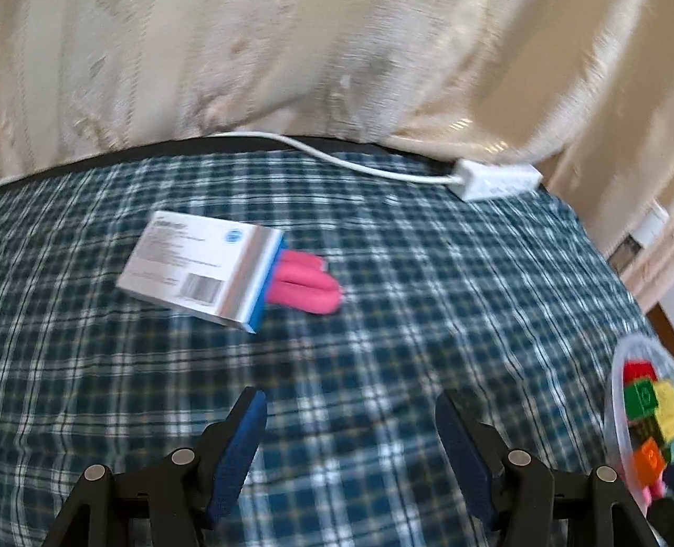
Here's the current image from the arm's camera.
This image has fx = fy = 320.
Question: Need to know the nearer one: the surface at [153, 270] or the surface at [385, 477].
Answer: surface at [385, 477]

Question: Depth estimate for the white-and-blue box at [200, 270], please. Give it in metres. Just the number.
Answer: 0.181

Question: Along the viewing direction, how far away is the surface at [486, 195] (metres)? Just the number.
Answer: 0.379

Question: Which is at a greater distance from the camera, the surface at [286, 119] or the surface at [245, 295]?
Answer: surface at [286, 119]

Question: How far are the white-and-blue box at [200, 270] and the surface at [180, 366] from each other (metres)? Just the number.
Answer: 0.058

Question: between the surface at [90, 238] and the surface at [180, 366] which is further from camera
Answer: surface at [90, 238]

